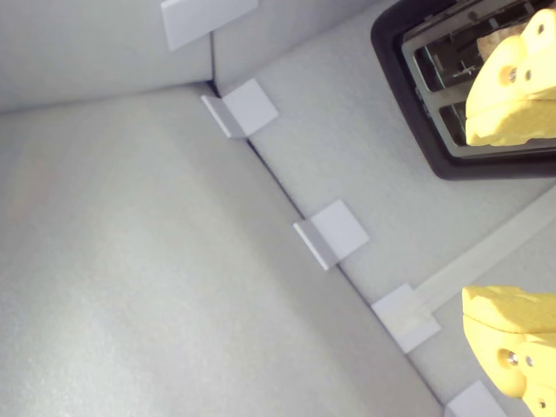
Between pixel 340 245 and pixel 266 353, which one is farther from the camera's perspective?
pixel 340 245

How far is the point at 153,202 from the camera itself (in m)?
0.451

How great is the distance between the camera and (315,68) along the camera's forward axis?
70.5 cm

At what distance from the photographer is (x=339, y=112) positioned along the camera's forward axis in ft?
2.258

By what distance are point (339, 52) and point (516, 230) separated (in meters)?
0.379

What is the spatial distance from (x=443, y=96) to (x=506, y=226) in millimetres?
244

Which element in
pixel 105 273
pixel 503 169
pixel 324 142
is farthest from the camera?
pixel 324 142

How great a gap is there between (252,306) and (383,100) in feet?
1.383

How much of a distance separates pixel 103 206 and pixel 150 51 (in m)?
0.199

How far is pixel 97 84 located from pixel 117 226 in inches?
7.23

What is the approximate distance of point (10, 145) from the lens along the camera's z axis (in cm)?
40.2

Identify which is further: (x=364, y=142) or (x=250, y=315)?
(x=364, y=142)

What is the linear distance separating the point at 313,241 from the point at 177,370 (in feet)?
0.934

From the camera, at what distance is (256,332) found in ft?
1.394

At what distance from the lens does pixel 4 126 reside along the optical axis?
40.9 centimetres

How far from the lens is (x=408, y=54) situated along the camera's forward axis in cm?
54.4

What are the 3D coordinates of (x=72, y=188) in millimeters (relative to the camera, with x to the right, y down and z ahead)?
(-203, -20, 412)

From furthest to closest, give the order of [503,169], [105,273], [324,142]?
1. [324,142]
2. [503,169]
3. [105,273]

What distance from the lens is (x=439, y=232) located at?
647 millimetres

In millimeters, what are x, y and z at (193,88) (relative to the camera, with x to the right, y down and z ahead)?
(-121, -173, 618)

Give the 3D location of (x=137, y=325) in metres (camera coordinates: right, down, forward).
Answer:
(-0.123, 0.103, 0.368)

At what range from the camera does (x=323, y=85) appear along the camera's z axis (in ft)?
2.291
